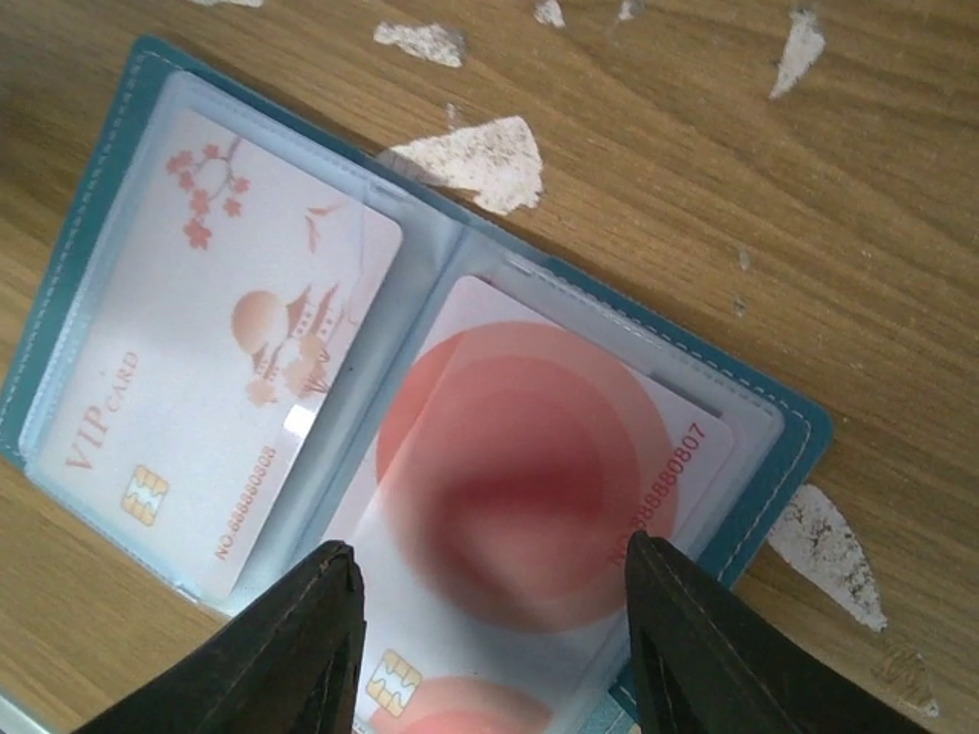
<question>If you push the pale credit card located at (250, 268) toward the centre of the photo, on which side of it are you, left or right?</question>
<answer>left</answer>
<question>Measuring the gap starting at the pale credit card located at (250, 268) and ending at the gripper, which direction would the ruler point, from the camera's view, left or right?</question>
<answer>right</answer>
